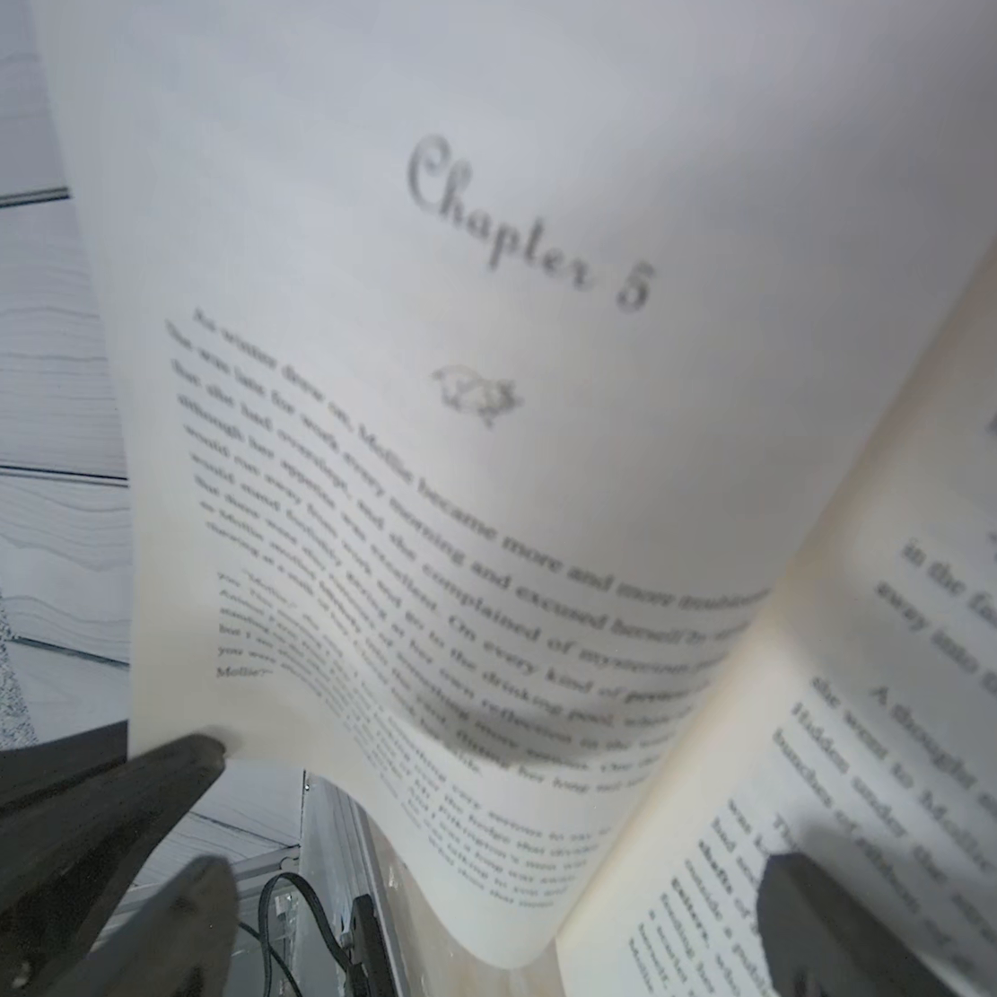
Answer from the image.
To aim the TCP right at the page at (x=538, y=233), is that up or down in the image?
Up.
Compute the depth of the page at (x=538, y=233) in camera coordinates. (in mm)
60mm.
